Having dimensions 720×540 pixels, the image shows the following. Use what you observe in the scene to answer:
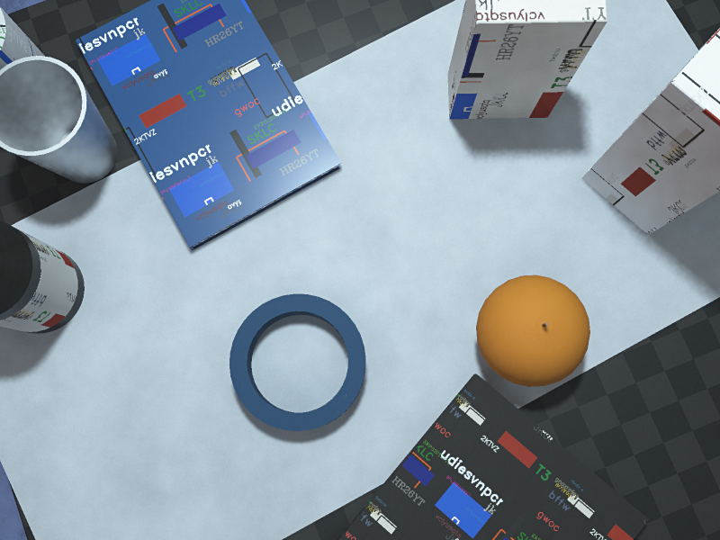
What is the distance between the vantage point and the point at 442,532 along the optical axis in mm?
589

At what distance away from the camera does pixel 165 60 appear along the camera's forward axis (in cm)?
65.6

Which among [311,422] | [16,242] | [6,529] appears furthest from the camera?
[6,529]

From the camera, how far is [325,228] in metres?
0.644

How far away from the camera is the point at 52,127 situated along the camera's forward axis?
2.088 feet

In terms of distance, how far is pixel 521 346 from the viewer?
1.822ft

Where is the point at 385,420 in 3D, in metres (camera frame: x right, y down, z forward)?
(0.020, 0.116, 0.617)

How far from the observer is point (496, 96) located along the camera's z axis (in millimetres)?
612

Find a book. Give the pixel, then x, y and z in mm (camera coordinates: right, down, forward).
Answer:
(208, 111), at (-123, -128, 648)

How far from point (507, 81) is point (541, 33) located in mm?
75

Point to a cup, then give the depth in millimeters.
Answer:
[50, 117], 627 millimeters

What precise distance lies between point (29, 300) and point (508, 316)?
32.9cm

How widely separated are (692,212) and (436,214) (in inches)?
8.07

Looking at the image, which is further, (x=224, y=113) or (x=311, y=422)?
(x=224, y=113)

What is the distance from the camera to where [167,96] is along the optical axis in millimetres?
651

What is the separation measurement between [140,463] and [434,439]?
0.224 meters

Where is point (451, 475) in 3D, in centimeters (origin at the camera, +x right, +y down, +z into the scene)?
(6.8, 15.3, 59.6)

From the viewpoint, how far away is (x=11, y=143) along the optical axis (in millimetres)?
570

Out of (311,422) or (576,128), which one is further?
(576,128)
